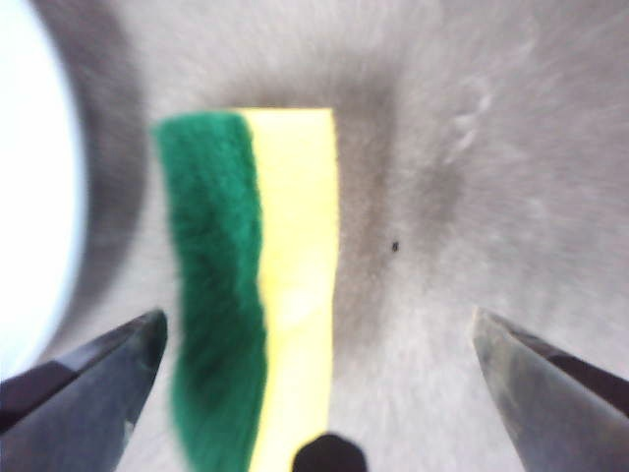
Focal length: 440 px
camera-to-sponge @ 257,325 distance: 144 millimeters
the plate @ 25,197 depth value: 168 millimeters
the spot at pixel 275,24 distance to camera: 154 millimeters
which farther the spot at pixel 200,47 vs the spot at pixel 201,427: The spot at pixel 200,47
lens-to-spot at pixel 43,162 distance: 165 millimeters
nearest to cam (the spot at pixel 510,408|the spot at pixel 562,168): The spot at pixel 510,408
the spot at pixel 6,86 z-depth: 162 millimeters
3D distance between the spot at pixel 6,86 and the spot at pixel 201,427: 166 millimeters
